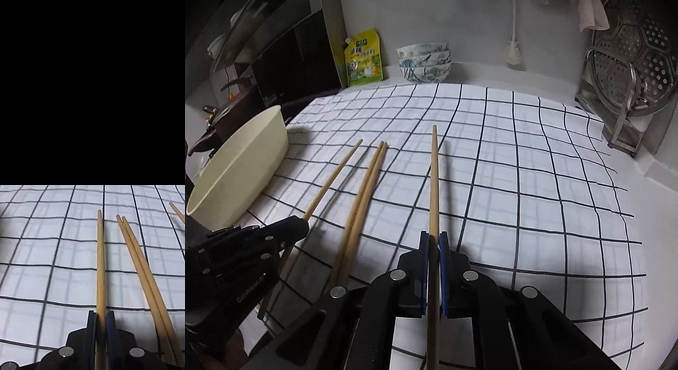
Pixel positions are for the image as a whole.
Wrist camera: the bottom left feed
0.1 m: is the spot at pixel <131, 274> farther than that from the camera? Reply YES or NO. Answer: YES.
is the checked cloth near <40, 237> behind the spot at pixel <54, 271> depth-wise
Reply YES or NO. Answer: YES.
For this image, determine the depth of the spot at pixel <20, 324>. Answer: It's 0.138 m away.
What's the length of the vector from the spot at pixel <20, 324> to the checked cloth near <40, 237>? Answer: ~0.103 m
Which sits closer to the camera, the spot at pixel <158, 367> or the spot at pixel <88, 255>, in this frame? Answer: Should be the spot at pixel <158, 367>.
Tell me if the spot at pixel <68, 288> is beyond 0.2 m from the camera. Reply YES or NO. Answer: NO.
Give the 3D distance separating the spot at pixel <68, 288> and the spot at pixel <131, 274>. Answer: 0.060 m or so.
What's the camera's distance to the spot at pixel <125, 224>? Answer: Maybe 0.212 m.
